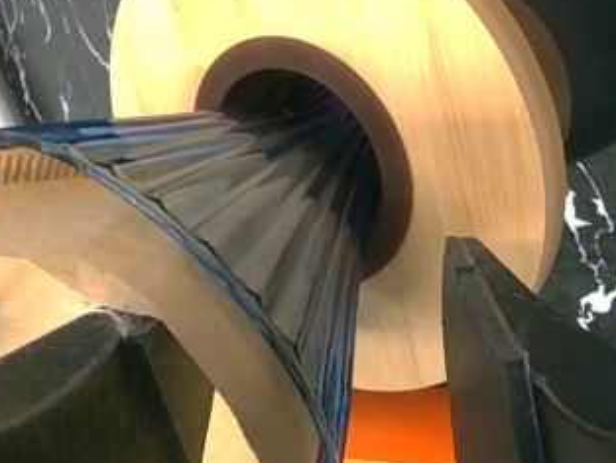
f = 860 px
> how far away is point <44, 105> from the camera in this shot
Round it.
Estimated at 50 cm.
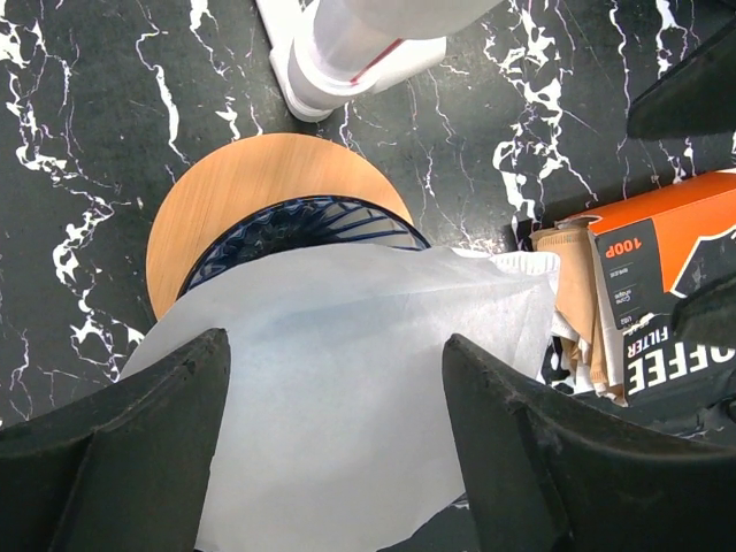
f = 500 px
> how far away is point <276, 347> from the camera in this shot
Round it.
Estimated at 14 cm.
